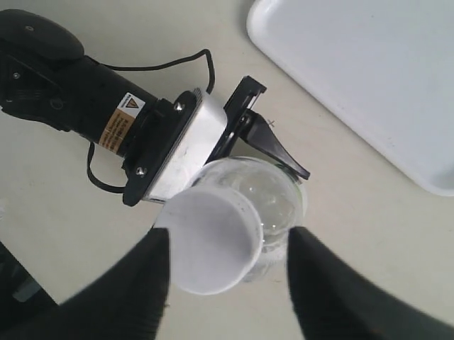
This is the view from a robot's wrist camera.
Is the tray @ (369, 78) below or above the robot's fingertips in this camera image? above
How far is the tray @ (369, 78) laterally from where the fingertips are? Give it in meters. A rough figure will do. right: 0.14 metres
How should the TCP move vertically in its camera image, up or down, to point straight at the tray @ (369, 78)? up
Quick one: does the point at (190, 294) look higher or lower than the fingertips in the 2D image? lower
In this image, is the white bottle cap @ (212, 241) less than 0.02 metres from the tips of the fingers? yes
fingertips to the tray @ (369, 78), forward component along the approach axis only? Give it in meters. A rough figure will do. 0.24 metres
